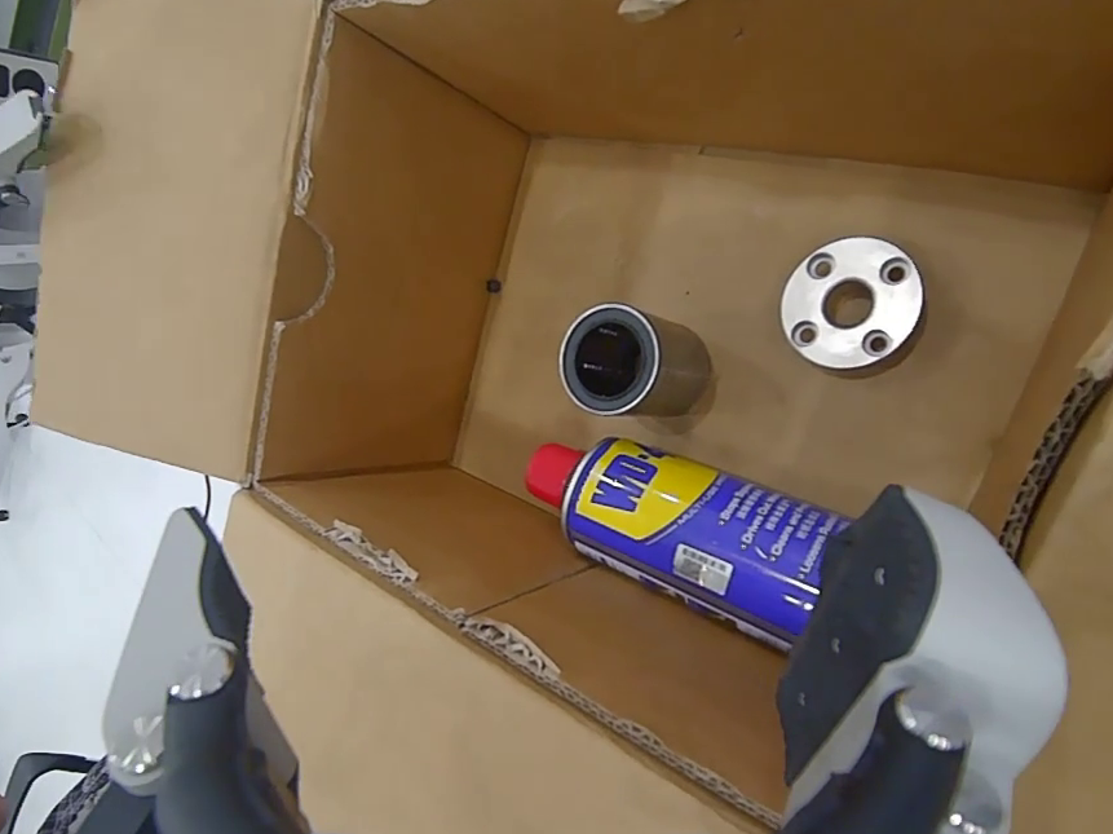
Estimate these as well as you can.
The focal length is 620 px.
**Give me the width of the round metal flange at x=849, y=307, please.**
0.06 meters.

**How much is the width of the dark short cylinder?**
0.05 meters.

